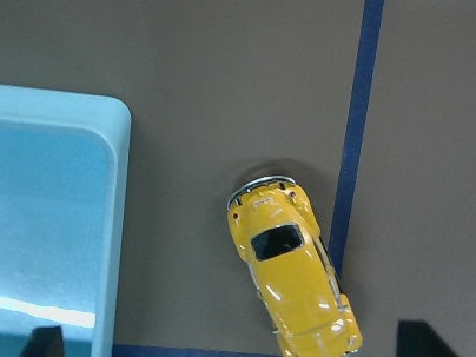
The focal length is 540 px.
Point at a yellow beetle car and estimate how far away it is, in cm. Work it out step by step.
Pixel: (273, 227)
Endpoints: (257, 286), (328, 258)
Size in pixels = sqrt((328 - 257)^2 + (286 - 258)^2) = 76 px
Actual size ≈ 4.1 cm
Distance from the camera = focal length * actual size / size in pixels = 540 * 4.1 / 76 = 29.1 cm
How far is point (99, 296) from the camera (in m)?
0.23
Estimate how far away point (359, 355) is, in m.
0.34
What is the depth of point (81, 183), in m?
0.32
